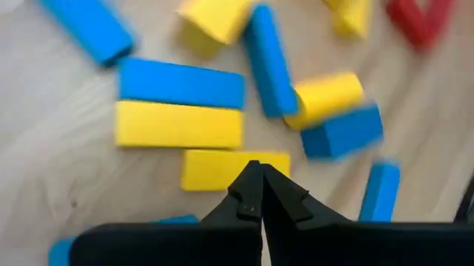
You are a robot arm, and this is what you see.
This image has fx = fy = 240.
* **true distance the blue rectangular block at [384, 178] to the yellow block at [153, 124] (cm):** 20.7
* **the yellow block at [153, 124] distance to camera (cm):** 13.9
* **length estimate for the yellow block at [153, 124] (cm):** 7.6
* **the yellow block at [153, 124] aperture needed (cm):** 2.5
